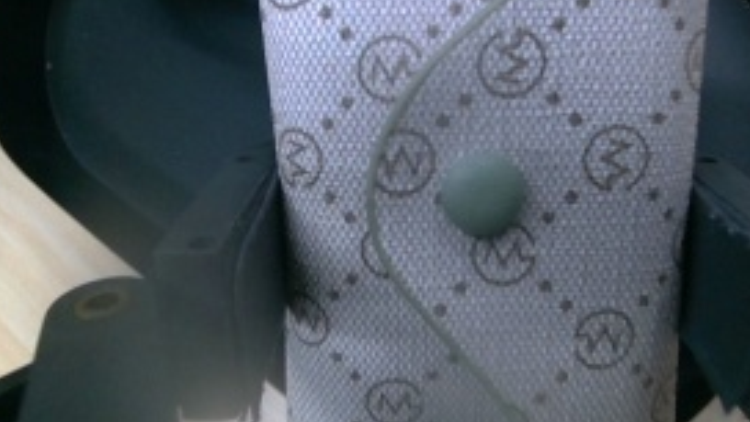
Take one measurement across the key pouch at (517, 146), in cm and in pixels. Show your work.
True span ≈ 5.3 cm
Endpoints: (277, 146), (693, 146)
Span in the image = 693 - 277 = 416 px
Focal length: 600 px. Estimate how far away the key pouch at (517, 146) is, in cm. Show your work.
Depth = focal length * true span / span in the image = 600 * 5.3 / 416 = 7.6 cm
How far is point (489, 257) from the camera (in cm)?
7.5
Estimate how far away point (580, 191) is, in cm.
7.3
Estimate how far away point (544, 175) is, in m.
0.073
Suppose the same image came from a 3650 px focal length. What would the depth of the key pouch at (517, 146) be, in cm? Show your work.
Depth = focal length * true span / span in the image = 3650 * 5.3 / 416 = 46.5 cm
